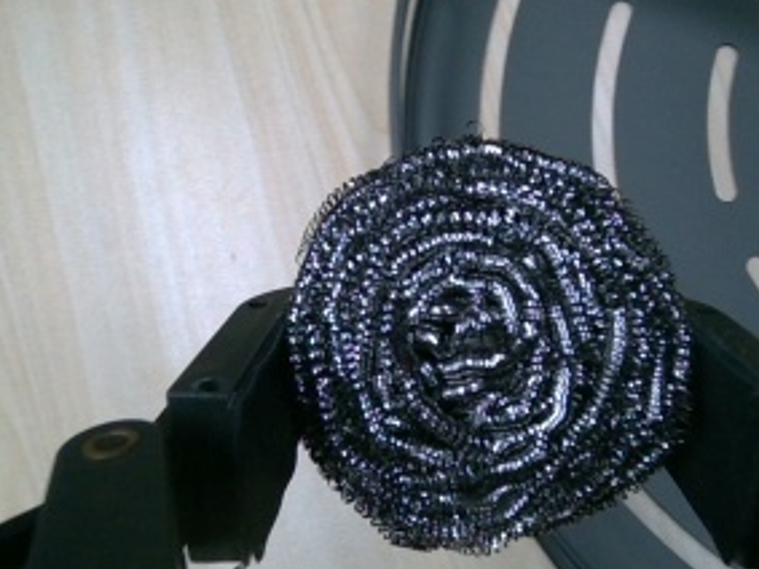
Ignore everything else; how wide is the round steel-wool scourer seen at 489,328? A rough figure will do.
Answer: 5 centimetres
